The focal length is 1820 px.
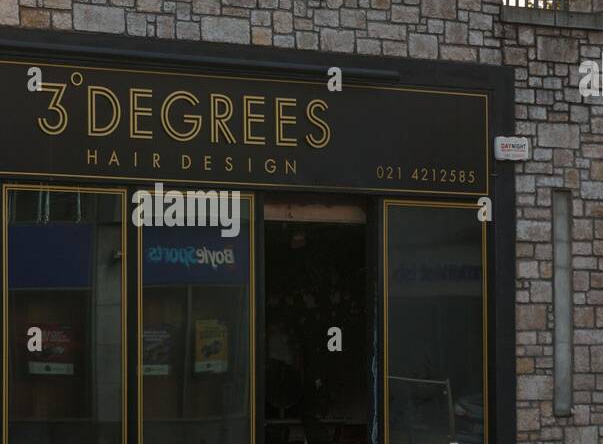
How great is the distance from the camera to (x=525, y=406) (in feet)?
61.0

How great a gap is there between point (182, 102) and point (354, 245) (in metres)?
2.50

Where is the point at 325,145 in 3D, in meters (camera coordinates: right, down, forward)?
(0.23, -0.73, 17.55)

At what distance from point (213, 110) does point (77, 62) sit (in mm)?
1434

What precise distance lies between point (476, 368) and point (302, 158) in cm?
288

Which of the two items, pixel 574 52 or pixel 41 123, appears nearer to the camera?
pixel 41 123

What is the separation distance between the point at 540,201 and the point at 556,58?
151 cm

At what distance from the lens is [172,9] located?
16874 millimetres

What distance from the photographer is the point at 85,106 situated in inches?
643

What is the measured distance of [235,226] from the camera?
56.1 ft

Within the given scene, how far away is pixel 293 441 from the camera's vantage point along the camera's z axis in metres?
18.1

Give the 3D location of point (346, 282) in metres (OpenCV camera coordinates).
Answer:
(0.45, 0.61, 18.31)

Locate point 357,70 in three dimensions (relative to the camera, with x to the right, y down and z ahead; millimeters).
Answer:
(538, -1462, 17679)

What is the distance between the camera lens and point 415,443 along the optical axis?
18085mm

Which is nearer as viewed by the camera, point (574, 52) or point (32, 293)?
point (32, 293)

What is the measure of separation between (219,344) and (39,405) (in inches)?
75.0

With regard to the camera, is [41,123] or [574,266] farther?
[574,266]

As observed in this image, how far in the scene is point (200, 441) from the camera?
16.8m

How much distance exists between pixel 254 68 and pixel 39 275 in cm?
292

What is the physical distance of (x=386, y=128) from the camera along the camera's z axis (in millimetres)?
17938

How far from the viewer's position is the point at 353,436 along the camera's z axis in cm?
1813
